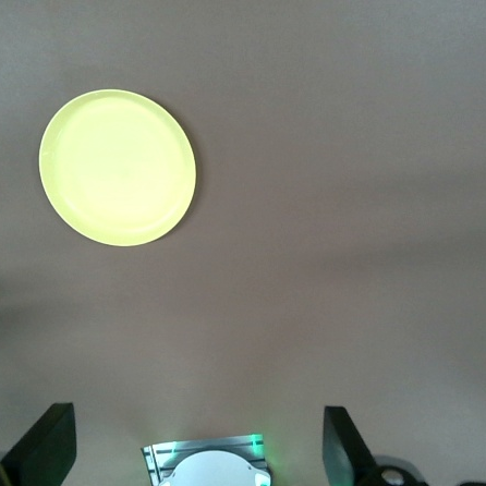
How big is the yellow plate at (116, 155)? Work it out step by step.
True size ≈ 18.4 cm
Edge pixels: (59, 110), (174, 225)
Apparent size = √((174 − 59)² + (225 − 110)²) = 163 px
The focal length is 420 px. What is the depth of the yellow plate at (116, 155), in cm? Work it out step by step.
Distance from the camera = focal length × true size / apparent size = 420 × 18.4 / 163 = 47.4 cm
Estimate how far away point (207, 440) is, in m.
0.679
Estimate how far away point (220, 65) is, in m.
0.472
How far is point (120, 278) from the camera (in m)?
0.569
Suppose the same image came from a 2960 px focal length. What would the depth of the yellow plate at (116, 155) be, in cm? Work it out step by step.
Distance from the camera = focal length × true size / apparent size = 2960 × 18.4 / 163 = 334.1 cm
